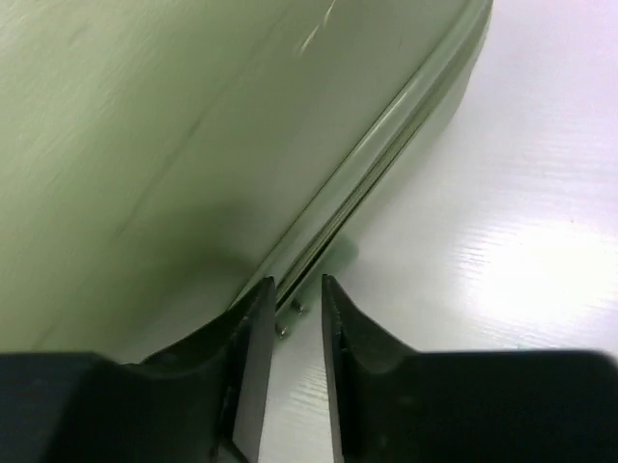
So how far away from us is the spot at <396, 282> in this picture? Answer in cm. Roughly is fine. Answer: 26 centimeters
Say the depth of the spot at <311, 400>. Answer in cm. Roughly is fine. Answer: 27 centimeters
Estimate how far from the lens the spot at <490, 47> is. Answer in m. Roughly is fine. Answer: 0.26 meters
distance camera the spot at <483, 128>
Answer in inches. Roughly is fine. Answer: 10 inches
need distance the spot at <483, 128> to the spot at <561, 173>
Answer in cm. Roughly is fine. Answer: 6 centimeters
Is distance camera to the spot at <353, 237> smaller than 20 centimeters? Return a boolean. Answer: false
